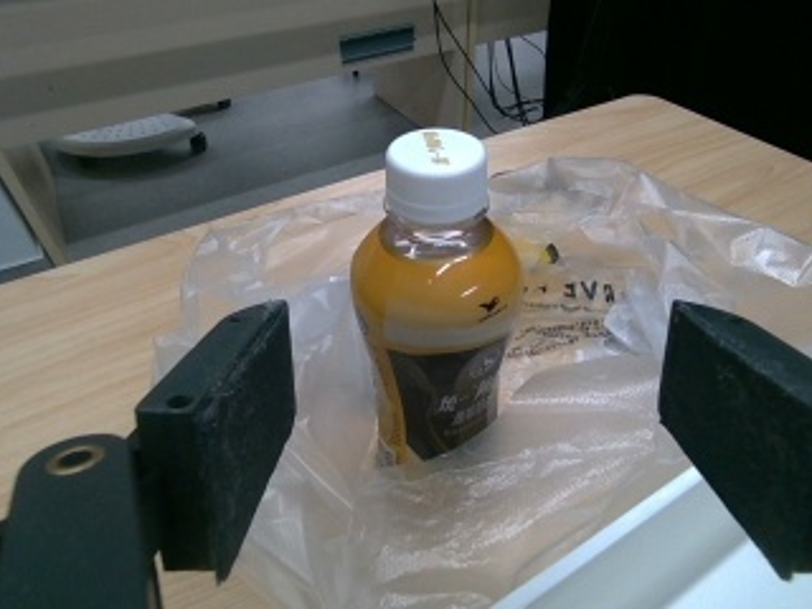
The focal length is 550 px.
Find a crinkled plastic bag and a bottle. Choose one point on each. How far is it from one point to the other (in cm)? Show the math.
Crinkled plastic bag: pixel (589, 381), depth ≈ 17.6 cm
Bottle: pixel (440, 298), depth ≈ 16.6 cm
Gap across the image ≈ 5.5 cm
Depth gap = 17.6 - 16.6 = 1.0 cm
Total distance = sqrt(gap across the image^2 + depth gap^2) = sqrt(5.5^2 + 1.0^2) = 5.6 cm
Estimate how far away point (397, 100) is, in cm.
197.1
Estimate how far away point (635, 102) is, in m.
0.588
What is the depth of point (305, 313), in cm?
25.3
